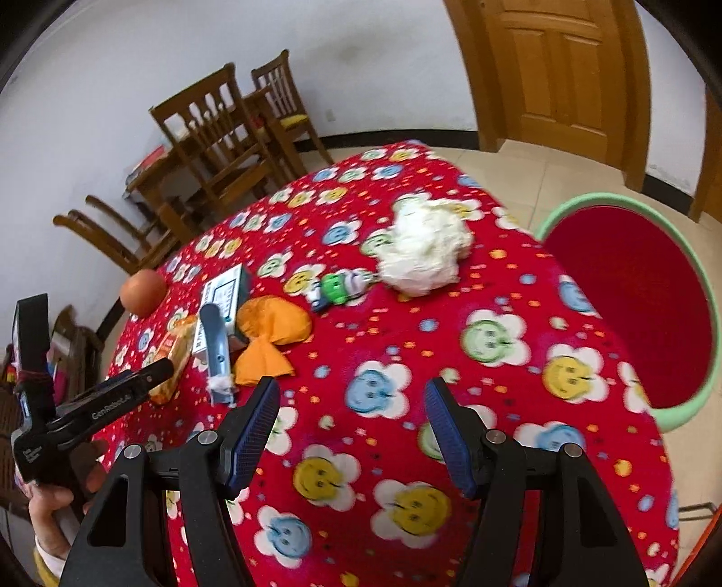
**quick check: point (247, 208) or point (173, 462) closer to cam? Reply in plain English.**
It looks like point (173, 462) is nearer.

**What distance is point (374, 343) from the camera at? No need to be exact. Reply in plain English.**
173 mm or so.

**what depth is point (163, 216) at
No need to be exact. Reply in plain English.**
The camera is 947 mm from point (163, 216).

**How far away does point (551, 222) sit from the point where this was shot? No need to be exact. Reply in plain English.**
Its depth is about 218 mm.

